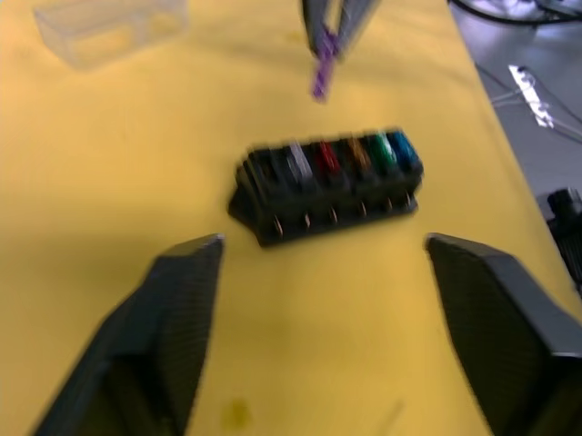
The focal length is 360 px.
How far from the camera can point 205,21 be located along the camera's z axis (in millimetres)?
270

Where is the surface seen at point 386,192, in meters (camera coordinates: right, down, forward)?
(0.049, -0.012, 0.183)

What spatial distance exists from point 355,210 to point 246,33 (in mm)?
174

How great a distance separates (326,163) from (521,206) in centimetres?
13.9

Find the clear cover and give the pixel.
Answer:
(110,27)

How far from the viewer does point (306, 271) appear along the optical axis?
0.172m

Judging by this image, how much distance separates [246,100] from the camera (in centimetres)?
22.9

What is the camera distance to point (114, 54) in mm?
229

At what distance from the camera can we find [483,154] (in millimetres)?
243

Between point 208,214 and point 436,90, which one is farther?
point 436,90

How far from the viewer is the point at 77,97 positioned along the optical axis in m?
0.207

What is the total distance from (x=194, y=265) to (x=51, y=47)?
223mm

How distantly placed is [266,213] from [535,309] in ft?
0.372

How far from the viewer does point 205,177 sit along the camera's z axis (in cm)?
19.2

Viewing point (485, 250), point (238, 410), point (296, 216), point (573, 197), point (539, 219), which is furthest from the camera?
point (573, 197)

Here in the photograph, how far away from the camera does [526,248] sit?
0.204 metres

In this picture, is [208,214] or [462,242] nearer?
[462,242]

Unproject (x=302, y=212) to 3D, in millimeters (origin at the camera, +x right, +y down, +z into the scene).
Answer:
(6, -2, 168)
